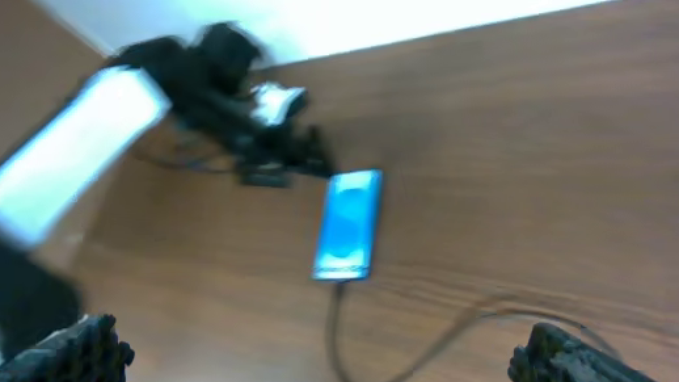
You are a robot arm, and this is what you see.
Pixel 580,223 and pixel 384,234: which is further from the camera?
pixel 384,234

Pixel 505,201 and pixel 68,89: which is further from the camera?
pixel 68,89

Pixel 594,215 and pixel 345,3: which is further from the camera?
pixel 345,3

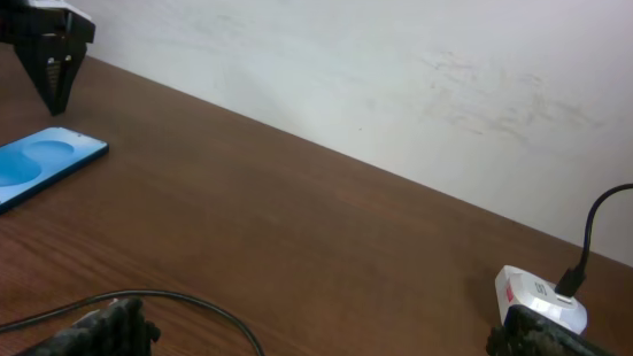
Pixel 168,93 and pixel 400,278: which is further from the camera?
pixel 168,93

Pixel 549,5 and pixel 339,155: which is further from the camera?
pixel 339,155

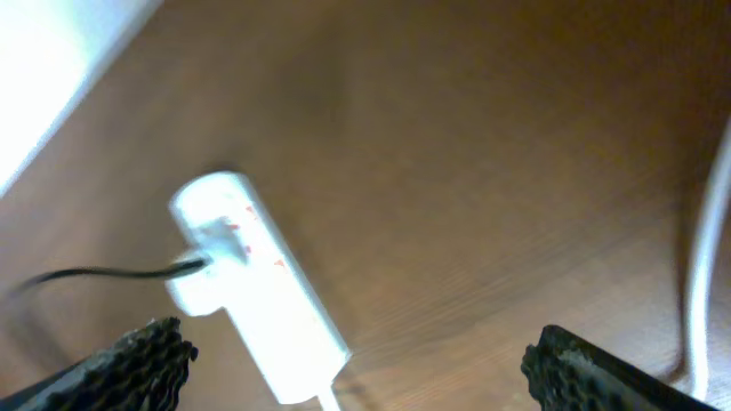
Pixel 378,365 and pixel 715,238: which is further from the camera?
pixel 378,365

Pixel 289,160 and pixel 498,93: which is further from the camera?
pixel 289,160

